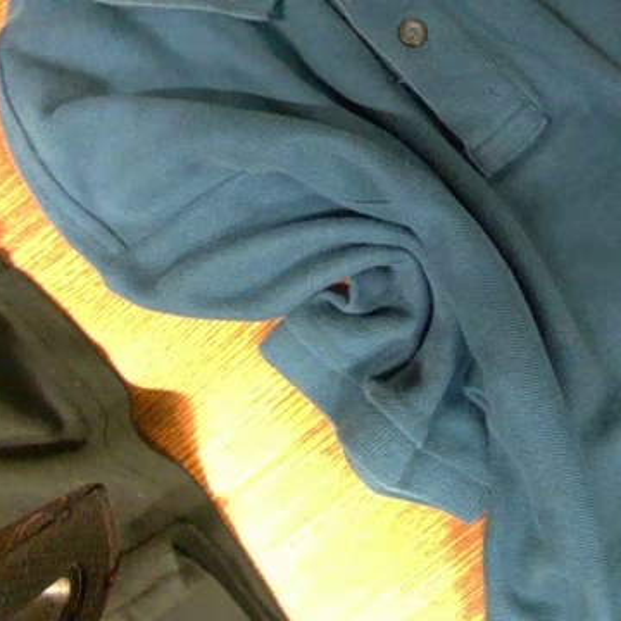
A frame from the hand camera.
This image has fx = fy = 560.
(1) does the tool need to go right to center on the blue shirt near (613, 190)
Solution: yes
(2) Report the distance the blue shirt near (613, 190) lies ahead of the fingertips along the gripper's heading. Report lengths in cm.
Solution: Something like 16.7 centimetres.
